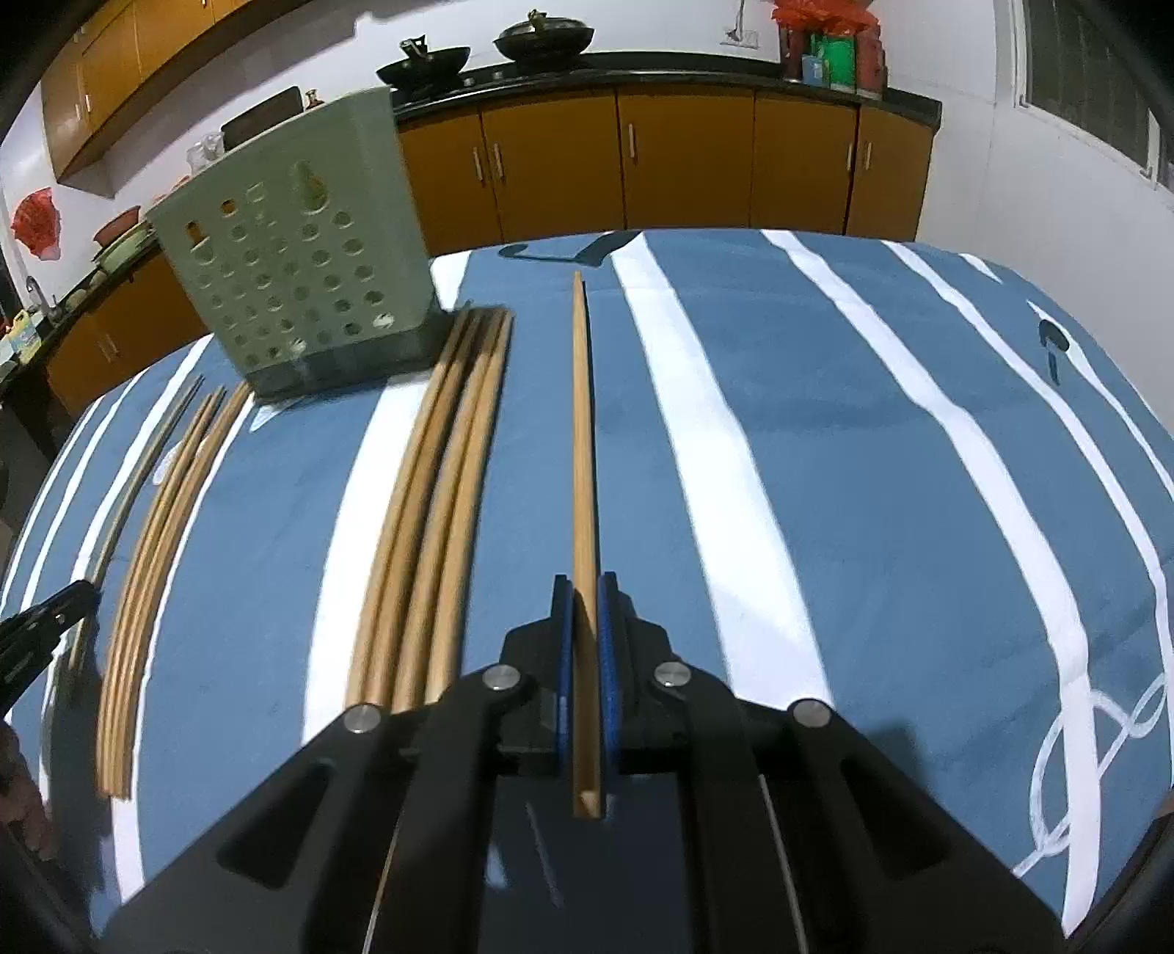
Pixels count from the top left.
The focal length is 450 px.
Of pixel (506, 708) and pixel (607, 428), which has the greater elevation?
Pixel (506, 708)
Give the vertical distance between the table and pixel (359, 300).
Roughly 45 mm
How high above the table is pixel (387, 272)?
Roughly 56 mm
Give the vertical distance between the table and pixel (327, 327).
Roughly 36 mm
